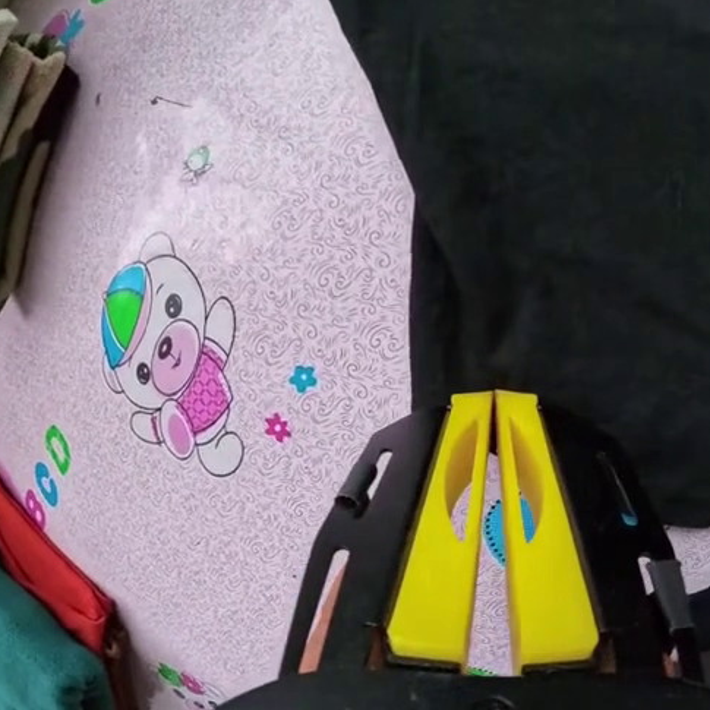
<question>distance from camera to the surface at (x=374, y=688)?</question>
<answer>0.047 m.</answer>
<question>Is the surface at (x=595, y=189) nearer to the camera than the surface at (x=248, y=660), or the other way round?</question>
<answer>The surface at (x=595, y=189).</answer>
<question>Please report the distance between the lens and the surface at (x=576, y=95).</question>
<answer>0.146 m.</answer>
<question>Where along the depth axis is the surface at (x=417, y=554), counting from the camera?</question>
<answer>0.072 m.</answer>
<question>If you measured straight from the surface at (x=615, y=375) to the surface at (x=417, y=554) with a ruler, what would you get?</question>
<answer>0.135 m.</answer>
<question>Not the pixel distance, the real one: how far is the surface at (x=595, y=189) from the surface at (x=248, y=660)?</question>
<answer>0.390 m.</answer>
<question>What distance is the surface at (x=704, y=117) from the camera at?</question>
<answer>0.124 m.</answer>
